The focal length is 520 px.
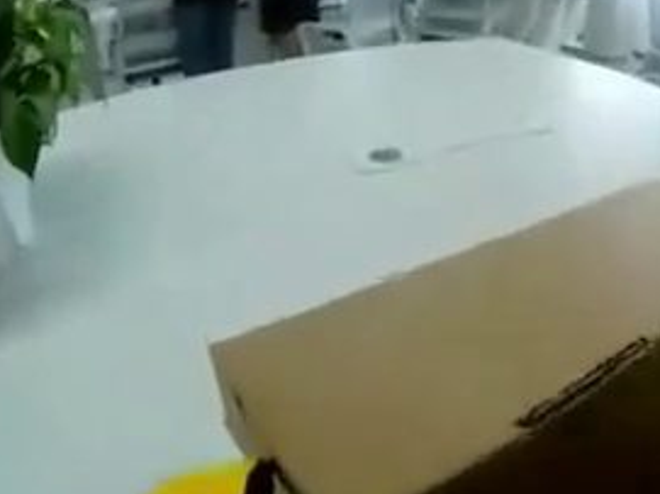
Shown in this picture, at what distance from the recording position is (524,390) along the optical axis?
117 mm

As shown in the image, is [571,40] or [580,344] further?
[571,40]

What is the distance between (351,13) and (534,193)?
230.4 cm

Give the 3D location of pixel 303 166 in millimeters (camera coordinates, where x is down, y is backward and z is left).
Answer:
(-91, -595, 33)

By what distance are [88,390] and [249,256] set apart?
0.183m

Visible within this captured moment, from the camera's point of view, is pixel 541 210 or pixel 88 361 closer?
pixel 88 361

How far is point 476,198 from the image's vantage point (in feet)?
1.637

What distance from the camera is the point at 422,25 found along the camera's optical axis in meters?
2.915

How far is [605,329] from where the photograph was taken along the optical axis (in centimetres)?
12.9

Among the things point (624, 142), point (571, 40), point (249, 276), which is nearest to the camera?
point (249, 276)

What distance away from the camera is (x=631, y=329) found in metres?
0.125

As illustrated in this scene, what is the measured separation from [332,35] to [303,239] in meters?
2.407

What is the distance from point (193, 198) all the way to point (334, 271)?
0.215m

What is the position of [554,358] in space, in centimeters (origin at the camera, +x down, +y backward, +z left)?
(3.0, -12.4, -5.8)

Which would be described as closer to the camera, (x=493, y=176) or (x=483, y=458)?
(x=483, y=458)

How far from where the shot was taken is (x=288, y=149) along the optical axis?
63.9cm

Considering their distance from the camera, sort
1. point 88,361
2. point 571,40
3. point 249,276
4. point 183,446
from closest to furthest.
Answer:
point 183,446, point 88,361, point 249,276, point 571,40

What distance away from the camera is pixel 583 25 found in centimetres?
405.8

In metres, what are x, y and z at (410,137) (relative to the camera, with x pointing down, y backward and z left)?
(-0.141, -0.649, -0.100)

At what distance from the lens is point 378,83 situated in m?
0.880

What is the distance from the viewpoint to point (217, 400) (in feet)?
1.025

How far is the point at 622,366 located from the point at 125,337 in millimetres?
347

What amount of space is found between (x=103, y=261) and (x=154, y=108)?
49.3 cm
